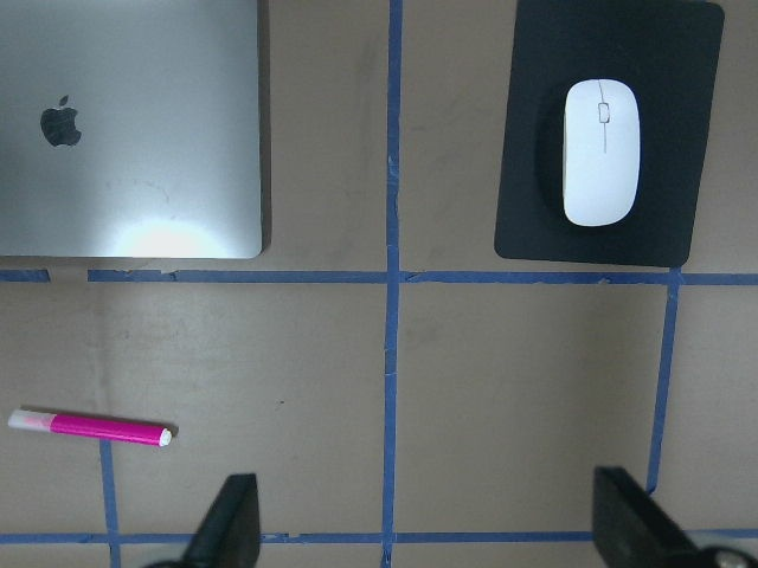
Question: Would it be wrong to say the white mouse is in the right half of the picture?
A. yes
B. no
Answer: B.

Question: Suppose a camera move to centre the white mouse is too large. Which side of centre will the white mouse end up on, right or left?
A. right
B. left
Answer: B.

